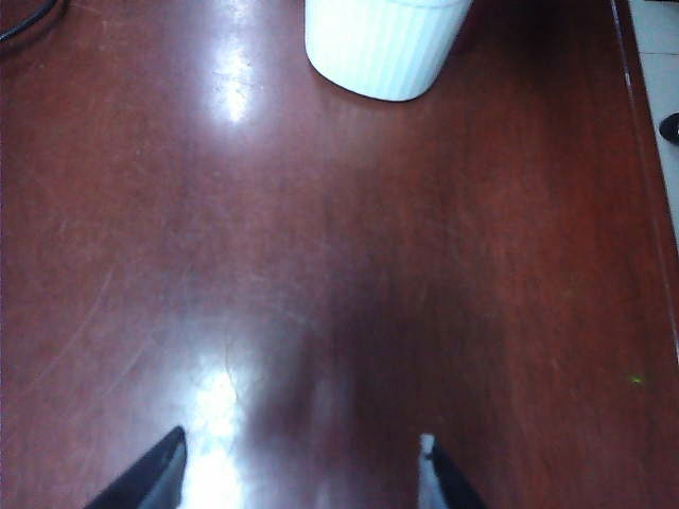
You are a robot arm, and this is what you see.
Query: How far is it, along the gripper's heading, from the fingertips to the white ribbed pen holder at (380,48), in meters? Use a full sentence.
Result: Along the gripper's pointing direction, the white ribbed pen holder at (380,48) lies ahead of the fingertips by 0.20 meters.
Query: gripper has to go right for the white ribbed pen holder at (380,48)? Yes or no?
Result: Yes.
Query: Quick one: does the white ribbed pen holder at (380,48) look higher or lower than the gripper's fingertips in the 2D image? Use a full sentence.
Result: In the 2D image, the white ribbed pen holder at (380,48) appears higher than the gripper's fingertips.
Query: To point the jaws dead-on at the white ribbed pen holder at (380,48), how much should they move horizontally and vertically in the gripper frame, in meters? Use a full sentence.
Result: The in-plane displacement from the gripper axis to the white ribbed pen holder at (380,48) amounts to 0.02 meters right and 0.05 meters up.
